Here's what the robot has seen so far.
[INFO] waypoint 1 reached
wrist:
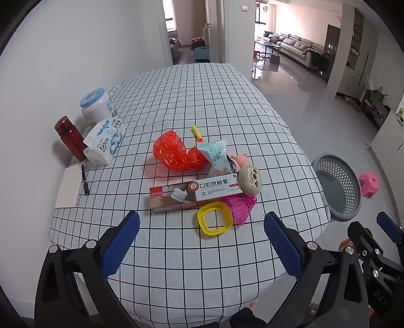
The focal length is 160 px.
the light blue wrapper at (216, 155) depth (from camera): 355 mm
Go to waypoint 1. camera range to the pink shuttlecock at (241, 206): 316 mm
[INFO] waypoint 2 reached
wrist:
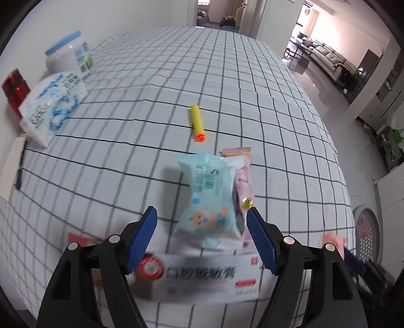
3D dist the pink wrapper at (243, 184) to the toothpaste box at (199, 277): 109 mm
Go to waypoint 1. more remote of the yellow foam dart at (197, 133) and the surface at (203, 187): the yellow foam dart at (197, 133)
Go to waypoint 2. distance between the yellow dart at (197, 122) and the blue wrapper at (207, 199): 134 mm
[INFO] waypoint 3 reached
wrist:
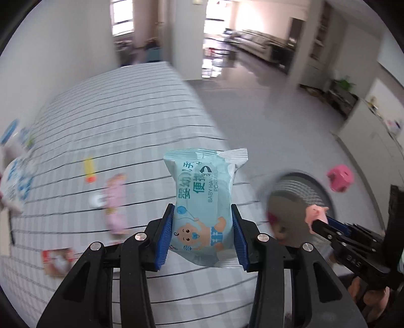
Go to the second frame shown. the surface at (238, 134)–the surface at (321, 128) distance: 244 mm
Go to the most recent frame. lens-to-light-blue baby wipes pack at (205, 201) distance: 106 mm
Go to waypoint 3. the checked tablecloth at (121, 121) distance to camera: 407 mm
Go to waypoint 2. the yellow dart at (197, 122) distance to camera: 229 mm
